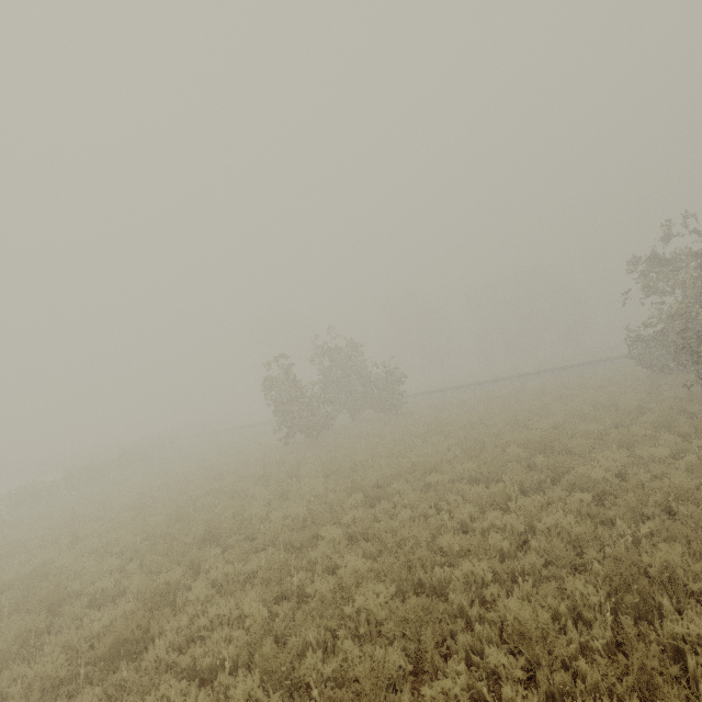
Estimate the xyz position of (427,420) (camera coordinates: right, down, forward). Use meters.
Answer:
(4.33, 3.96, 19.94)

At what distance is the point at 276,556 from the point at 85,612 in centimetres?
403

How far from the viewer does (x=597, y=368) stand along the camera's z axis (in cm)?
2942

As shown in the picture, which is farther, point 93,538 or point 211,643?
point 93,538

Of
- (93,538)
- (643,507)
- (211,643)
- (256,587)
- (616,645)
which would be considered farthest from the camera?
(93,538)

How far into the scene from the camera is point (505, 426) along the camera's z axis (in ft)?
50.1

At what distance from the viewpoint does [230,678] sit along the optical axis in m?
4.48

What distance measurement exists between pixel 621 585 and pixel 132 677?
678 centimetres

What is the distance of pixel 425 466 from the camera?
38.7 feet

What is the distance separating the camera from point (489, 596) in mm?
5180

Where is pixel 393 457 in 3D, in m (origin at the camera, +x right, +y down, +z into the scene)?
(1.63, 4.12, 13.52)

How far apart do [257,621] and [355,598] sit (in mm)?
1471

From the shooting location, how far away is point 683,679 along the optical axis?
12.0 ft

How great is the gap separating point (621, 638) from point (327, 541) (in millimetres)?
5118

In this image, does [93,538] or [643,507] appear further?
[93,538]

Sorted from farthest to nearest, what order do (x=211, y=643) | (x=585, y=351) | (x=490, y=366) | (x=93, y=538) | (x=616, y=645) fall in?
(x=490, y=366), (x=585, y=351), (x=93, y=538), (x=211, y=643), (x=616, y=645)

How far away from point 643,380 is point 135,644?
24.5 meters

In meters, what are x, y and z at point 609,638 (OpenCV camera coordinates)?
(3.04, 3.39, 4.13)

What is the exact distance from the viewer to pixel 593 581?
5023 millimetres

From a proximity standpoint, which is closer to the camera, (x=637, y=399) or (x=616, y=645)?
(x=616, y=645)

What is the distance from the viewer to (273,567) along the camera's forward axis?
693 centimetres

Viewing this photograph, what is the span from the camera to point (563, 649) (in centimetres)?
382

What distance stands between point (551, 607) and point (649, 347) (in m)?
20.8
